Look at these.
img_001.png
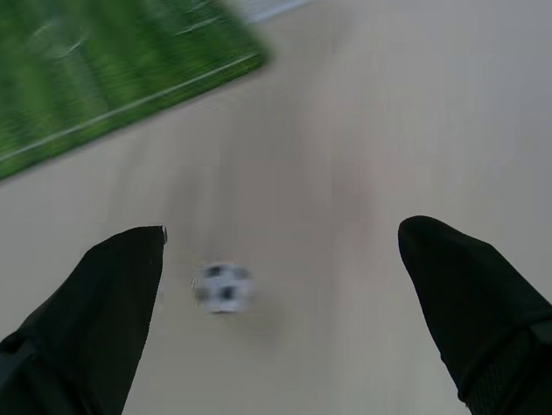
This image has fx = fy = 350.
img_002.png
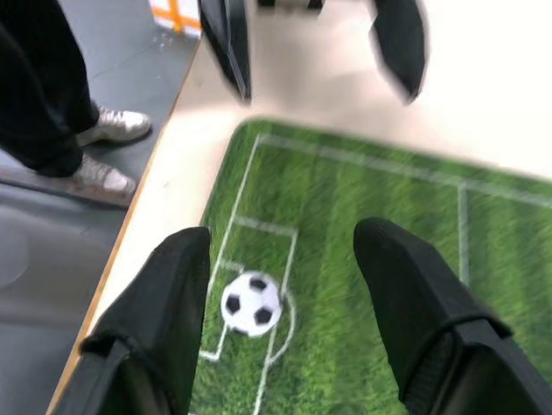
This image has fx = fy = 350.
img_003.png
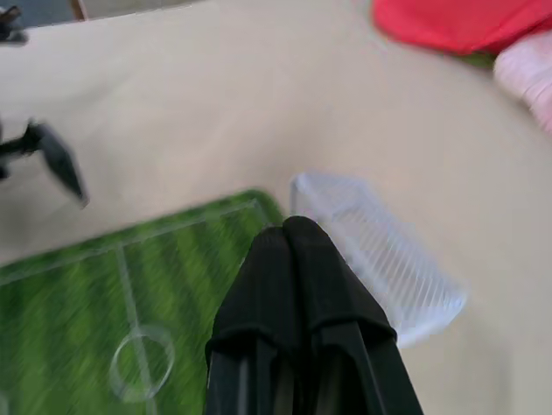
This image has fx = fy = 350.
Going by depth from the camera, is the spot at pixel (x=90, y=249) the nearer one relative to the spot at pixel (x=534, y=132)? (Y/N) Y
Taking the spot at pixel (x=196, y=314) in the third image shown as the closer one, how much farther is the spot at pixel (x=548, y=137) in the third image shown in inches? 5.6 inches
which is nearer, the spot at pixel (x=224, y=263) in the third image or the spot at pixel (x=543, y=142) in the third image The spot at pixel (x=224, y=263) in the third image
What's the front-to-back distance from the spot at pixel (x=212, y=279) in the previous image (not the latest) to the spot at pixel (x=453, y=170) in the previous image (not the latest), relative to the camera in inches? 1.1 inches
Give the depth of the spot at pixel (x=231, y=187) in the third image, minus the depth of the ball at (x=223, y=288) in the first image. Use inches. 5.7 inches
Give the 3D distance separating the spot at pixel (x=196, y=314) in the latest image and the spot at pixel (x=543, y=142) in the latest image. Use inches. 14.8 inches
